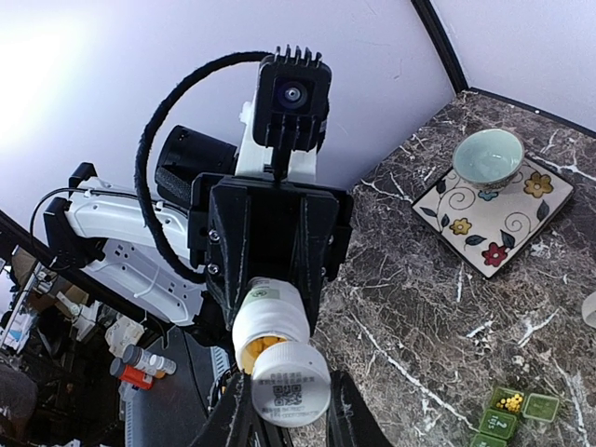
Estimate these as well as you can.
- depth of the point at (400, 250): 0.51 meters
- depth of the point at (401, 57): 0.63 meters
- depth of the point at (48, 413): 1.95 meters
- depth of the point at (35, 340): 2.52 meters
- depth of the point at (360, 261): 0.55 meters
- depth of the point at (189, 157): 0.25 meters
